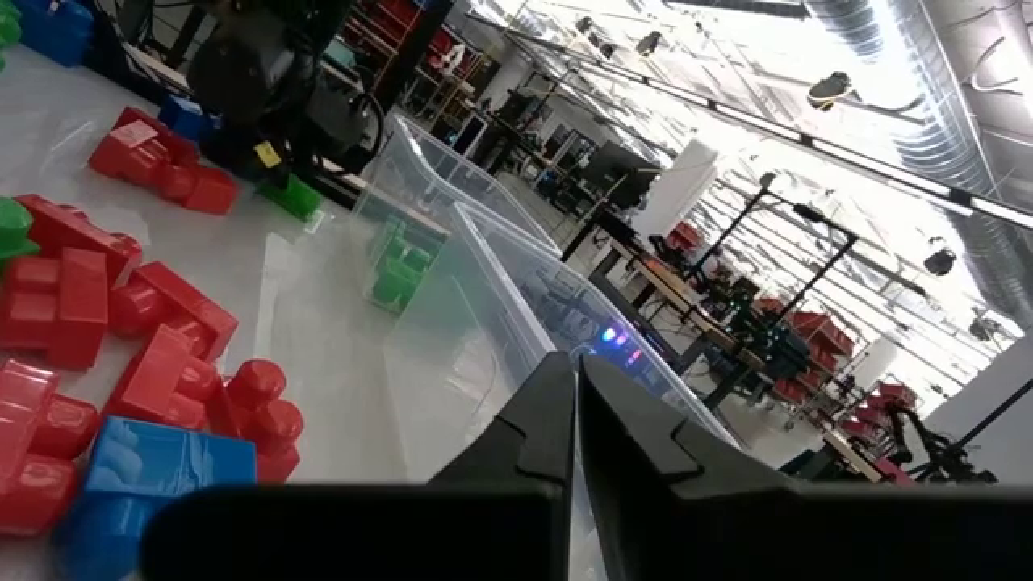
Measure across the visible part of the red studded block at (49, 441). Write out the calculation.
Real span ~ 6.2 cm
Endpoints: (49, 372), (49, 526)
Span in pixels = 526 - 372 = 154 px
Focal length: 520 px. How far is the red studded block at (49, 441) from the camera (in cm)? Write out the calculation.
Depth = focal length * real span / span in pixels = 520 * 6.2 / 154 = 20.9 cm
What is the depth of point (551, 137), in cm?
537.6
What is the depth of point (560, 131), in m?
5.374
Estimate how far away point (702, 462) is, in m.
0.062
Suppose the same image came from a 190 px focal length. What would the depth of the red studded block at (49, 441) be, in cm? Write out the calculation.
Depth = focal length * real span / span in pixels = 190 * 6.2 / 154 = 7.6 cm
